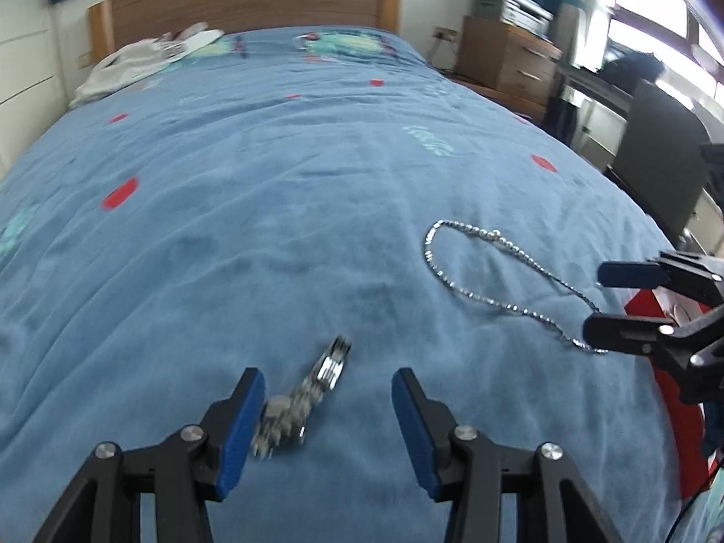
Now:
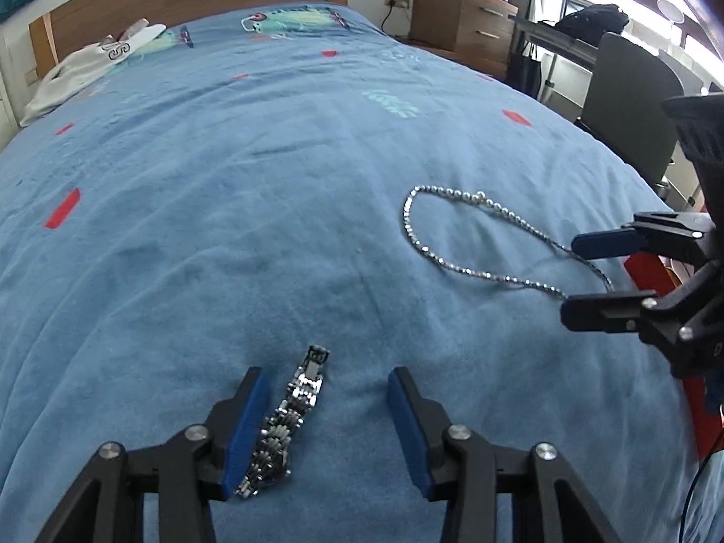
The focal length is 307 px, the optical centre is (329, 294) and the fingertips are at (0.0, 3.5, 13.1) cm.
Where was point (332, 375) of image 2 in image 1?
[351, 364]
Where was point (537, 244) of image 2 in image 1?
[541, 280]
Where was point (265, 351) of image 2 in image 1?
[298, 336]
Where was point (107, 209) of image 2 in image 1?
[166, 200]
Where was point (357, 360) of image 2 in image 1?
[373, 355]
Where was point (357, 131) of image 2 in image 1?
[395, 164]
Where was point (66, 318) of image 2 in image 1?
[118, 288]
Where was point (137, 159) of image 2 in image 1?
[195, 160]
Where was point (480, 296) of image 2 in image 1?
[482, 318]
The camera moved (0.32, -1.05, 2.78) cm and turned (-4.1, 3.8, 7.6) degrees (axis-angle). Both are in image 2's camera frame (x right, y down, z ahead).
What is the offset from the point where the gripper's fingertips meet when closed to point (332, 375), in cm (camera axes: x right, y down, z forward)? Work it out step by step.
Same point in image 1: (351, 364)
Lens distortion: small
Corrected for the turn = (351, 364) rotated by (4.1, -3.8, -7.6) degrees = (338, 339)
Shift in y = 339 - 375 = -36 px
Pixels from centre = 339 - 294 = 45 px
Depth = (focal length × move down - pixels from centre × move ahead) / shift = (307 × (-1.05) - 45 × 2.78) / (-36) = (-322.35 - 125.1) / (-36) = -447.45 / (-36) = 12.4 cm
Right of the camera = (x - centre x) × depth / focal length = (332 - 329) × 12.4 / 307 = 0.1 cm
Down from the camera = (y - centre y) × depth / focal length = (375 - 294) × 12.4 / 307 = 3.3 cm
Offset = (right, down, depth) - fingertips = (0.1, 3.3, 12.4) - (0.0, 3.5, 13.1) = (0.1, -0.2, -0.7) cm
Between the fingers? yes
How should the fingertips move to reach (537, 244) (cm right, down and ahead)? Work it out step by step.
Same point in image 1: (541, 280)
Lens distortion: too large to triangulate
Depth ≈ 16.3 cm
Right of the camera ≈ 13.5 cm
Down from the camera ≈ -3.2 cm
Offset = (right, down, depth) - fingertips = (13.5, -3.2, 16.3) - (0.0, 3.5, 13.1) = (13.5, -6.7, 3.2) cm
Between the fingers? no
